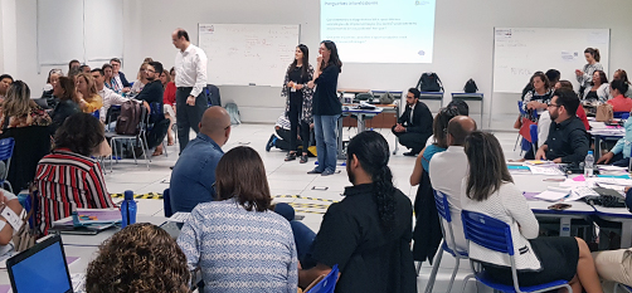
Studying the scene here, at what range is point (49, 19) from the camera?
1091cm

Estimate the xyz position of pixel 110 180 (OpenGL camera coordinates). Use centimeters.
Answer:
(-232, -38, -828)

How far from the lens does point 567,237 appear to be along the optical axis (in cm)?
393

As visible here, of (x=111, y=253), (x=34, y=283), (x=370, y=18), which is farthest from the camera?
(x=370, y=18)

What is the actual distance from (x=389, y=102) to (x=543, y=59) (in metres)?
3.32

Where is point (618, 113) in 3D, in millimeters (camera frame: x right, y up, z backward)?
(3694, 401, -8965)

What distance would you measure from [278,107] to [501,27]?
14.7 ft

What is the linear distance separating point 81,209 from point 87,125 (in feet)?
1.75

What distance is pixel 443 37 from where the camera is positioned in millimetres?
13769

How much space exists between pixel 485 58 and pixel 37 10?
7890 millimetres

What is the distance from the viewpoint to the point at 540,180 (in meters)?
4.97

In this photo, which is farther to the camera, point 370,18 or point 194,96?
point 370,18

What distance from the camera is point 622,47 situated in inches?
527

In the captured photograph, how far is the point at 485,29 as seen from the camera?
13.7m

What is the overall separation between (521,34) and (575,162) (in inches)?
325

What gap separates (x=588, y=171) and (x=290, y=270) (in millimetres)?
3143

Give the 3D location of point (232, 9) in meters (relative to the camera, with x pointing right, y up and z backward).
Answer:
(-1.63, 2.67, -14.20)

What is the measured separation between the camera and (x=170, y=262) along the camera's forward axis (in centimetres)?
188

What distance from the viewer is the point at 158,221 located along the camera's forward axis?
144 inches

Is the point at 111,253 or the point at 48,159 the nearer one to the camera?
the point at 111,253

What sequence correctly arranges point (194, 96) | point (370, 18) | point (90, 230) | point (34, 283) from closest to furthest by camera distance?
point (34, 283) < point (90, 230) < point (194, 96) < point (370, 18)

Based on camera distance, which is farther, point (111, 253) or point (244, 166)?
point (244, 166)

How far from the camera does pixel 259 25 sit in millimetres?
14030
